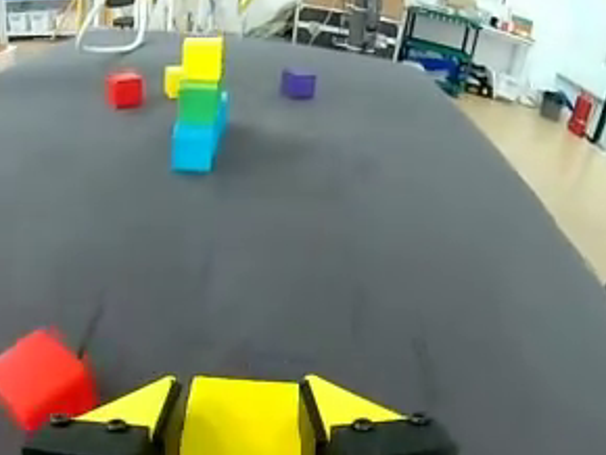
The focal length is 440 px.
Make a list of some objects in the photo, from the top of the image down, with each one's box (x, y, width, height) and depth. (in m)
- purple cube: [280, 69, 36, 31]; 0.509 m
- red cube: [107, 71, 37, 38]; 0.431 m
- green cube: [178, 79, 44, 46]; 0.323 m
- blue cube: [171, 123, 48, 50]; 0.324 m

